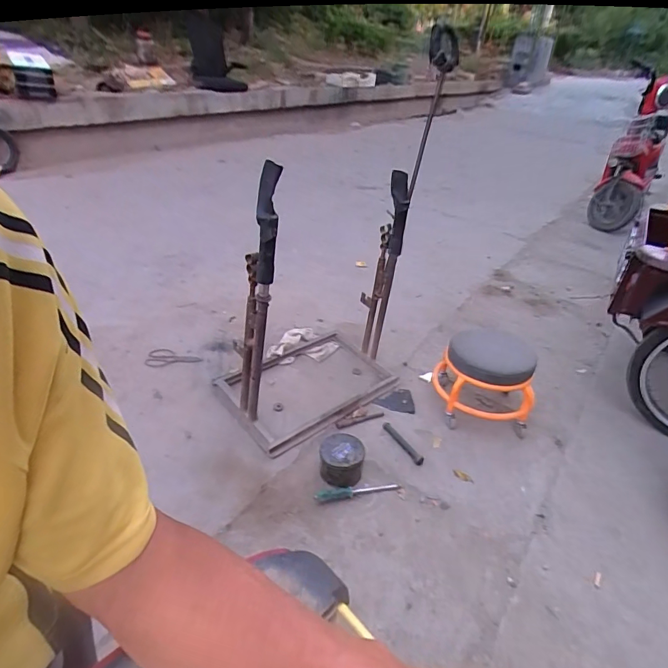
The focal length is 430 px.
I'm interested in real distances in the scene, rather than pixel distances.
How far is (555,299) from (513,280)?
0.714 feet

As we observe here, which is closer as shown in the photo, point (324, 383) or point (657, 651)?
point (657, 651)

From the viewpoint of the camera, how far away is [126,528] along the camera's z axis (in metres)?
0.33

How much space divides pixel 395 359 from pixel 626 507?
82.0 centimetres

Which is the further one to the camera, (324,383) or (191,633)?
(324,383)

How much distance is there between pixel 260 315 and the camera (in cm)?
108.4

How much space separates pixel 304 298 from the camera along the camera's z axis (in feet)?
6.19

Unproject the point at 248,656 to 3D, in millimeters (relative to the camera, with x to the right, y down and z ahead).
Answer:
(-60, 225, 300)

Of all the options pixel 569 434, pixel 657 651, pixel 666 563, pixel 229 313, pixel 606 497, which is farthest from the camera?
pixel 229 313

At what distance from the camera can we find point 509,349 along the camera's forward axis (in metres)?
1.30

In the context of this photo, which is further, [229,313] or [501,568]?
[229,313]

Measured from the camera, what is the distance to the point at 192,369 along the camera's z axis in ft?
4.74

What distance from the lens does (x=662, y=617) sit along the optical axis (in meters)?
0.92

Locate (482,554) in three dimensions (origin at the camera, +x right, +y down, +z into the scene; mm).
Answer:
(355, 528, 1031)

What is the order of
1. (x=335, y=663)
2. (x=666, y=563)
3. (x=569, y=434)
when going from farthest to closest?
(x=569, y=434) → (x=666, y=563) → (x=335, y=663)

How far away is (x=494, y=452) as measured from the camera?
1294 millimetres

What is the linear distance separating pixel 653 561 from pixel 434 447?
0.57 meters

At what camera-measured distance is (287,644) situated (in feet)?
0.98

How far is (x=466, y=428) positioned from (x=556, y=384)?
43.2cm

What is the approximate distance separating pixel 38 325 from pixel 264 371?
4.140 feet

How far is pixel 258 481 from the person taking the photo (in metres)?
1.16

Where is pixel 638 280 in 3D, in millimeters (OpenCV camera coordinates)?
(876, -153, 1238)

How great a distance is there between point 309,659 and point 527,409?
3.895 feet
